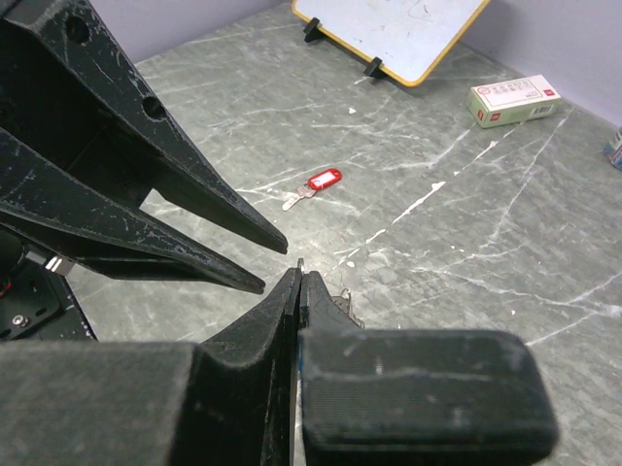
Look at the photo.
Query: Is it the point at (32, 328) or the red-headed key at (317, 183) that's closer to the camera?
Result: point at (32, 328)
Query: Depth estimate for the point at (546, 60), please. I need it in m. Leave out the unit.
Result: 0.603
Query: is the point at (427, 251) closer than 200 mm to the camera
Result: no
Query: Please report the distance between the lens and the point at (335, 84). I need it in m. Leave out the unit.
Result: 0.605
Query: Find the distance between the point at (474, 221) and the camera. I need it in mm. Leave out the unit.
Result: 462
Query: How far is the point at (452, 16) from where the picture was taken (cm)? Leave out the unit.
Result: 55.3
